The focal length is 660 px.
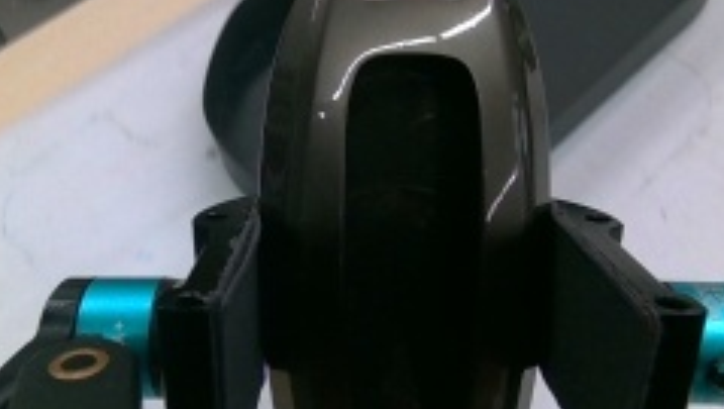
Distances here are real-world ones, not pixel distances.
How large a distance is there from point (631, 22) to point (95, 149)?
273 millimetres

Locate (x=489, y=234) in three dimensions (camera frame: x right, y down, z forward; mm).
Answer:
(15, 4, 81)

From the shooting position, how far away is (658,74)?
31.6 cm

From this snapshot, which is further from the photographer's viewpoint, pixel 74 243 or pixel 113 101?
pixel 113 101

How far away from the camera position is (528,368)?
0.283ft

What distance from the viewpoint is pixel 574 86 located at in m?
0.32

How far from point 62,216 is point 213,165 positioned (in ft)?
0.23

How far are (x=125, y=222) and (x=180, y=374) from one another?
236mm

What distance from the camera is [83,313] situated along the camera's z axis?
0.08m

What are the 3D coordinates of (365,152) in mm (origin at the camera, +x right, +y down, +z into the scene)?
(0, -6, 80)

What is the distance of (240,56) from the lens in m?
0.32

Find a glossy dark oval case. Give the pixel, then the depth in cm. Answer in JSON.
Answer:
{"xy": [401, 265], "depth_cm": 8.1}

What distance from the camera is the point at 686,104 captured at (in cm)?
30.6

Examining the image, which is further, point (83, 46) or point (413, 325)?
point (83, 46)

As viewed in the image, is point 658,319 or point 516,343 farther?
point 516,343

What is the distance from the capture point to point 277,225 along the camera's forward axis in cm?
8.1

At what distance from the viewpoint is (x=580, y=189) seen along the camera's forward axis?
0.28 meters
